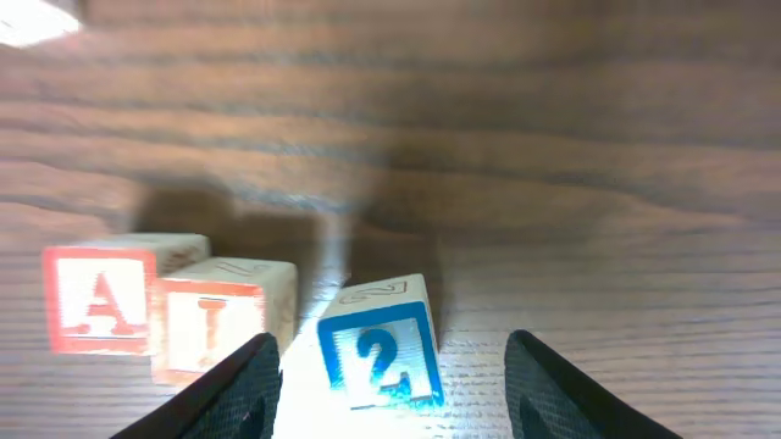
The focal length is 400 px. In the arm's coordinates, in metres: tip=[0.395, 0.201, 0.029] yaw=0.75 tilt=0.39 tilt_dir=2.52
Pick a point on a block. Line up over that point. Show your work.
Block: pixel (375, 328)
Spot straight below the gripper: (388, 352)
Gap right in the image ≈ -0.003 m
Gap up in the image ≈ 0.007 m
Image right, in the arm's axes = (cos(yaw), sin(yaw)) = (cos(0.75), sin(0.75)) = (0.732, 0.682)
Image up, in the arm's axes = (-sin(yaw), cos(yaw)) = (-0.682, 0.732)
Move = gap right × image right + gap up × image up = -0.003 × (0.732, 0.682) + 0.007 × (-0.682, 0.732) = (-0.007, 0.003) m
New position = tip + move = (0.395, 0.201) + (-0.007, 0.003) = (0.388, 0.204) m
Distance to move = √((-0.007)² + 0.003²) = 0.008 m
Lined up already (within 0.02 m)? 0.008 < 0.02, so yes
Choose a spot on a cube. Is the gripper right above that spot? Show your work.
Cube: pixel (223, 300)
Spot straight below the gripper: (388, 352)
Gap right in the image ≈ -0.043 m
Gap up in the image ≈ 0.013 m
Image right, in the arm's axes = (cos(yaw), sin(yaw)) = (cos(0.75), sin(0.75)) = (0.732, 0.682)
Image up, in the arm's axes = (-sin(yaw), cos(yaw)) = (-0.682, 0.732)
Move = gap right × image right + gap up × image up = -0.043 × (0.732, 0.682) + 0.013 × (-0.682, 0.732) = (-0.040, -0.020) m
New position = tip + move = (0.395, 0.201) + (-0.040, -0.020) = (0.355, 0.181) m
Distance to move = √((-0.040)² + (-0.020)²) = 0.045 m
Lined up (within 0.02 m)? 0.045 ≥ 0.02, so no
